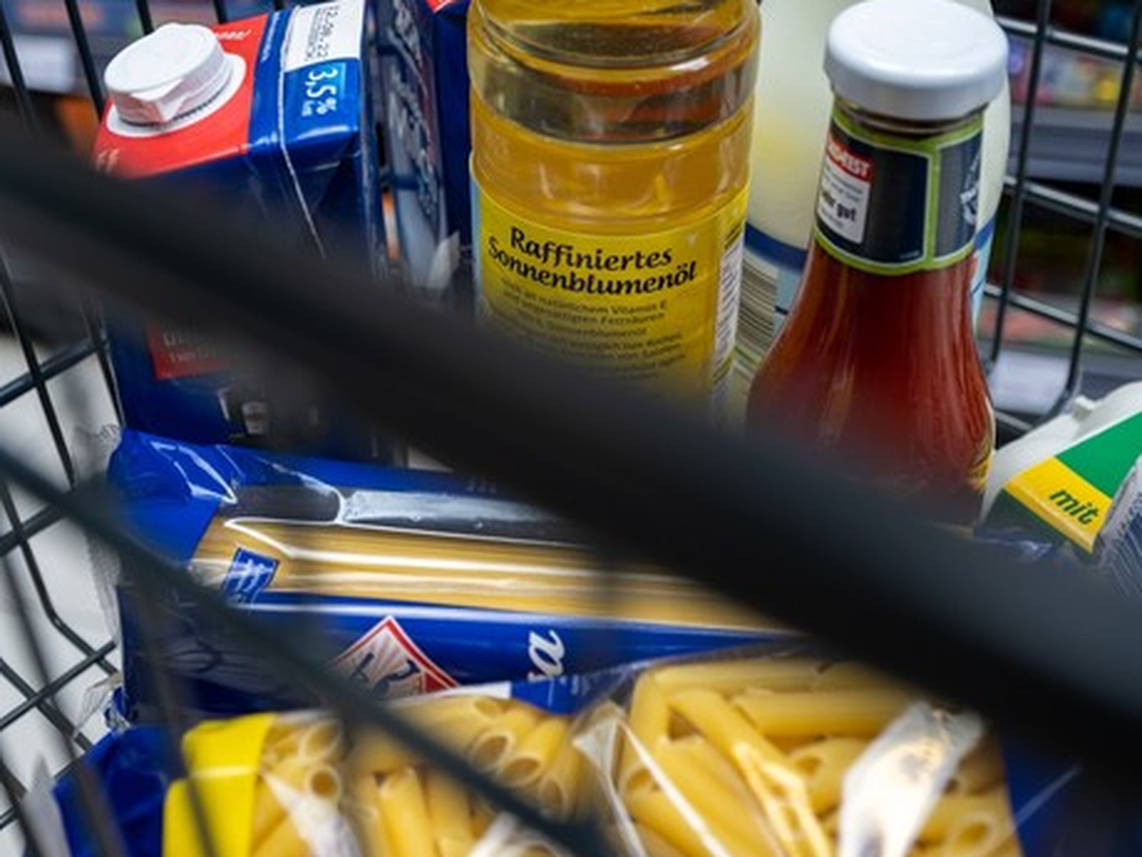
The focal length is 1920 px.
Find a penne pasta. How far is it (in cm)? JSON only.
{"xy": [768, 674], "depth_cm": 42.1}
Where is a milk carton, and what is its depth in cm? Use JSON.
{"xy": [254, 157], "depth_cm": 48.1}
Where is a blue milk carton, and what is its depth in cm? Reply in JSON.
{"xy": [430, 48], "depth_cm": 51.0}
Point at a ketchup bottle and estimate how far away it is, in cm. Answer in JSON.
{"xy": [894, 254], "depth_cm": 43.0}
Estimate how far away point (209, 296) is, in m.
0.27
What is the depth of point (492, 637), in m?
0.46
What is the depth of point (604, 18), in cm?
49.2
